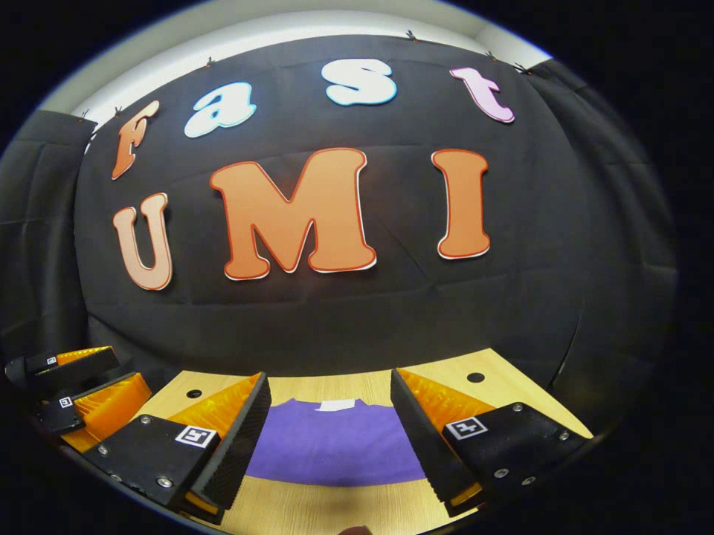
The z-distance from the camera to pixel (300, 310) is 574 mm.
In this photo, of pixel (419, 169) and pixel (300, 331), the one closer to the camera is pixel (419, 169).
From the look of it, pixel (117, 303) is 487 mm from the camera.
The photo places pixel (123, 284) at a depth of 490 mm.
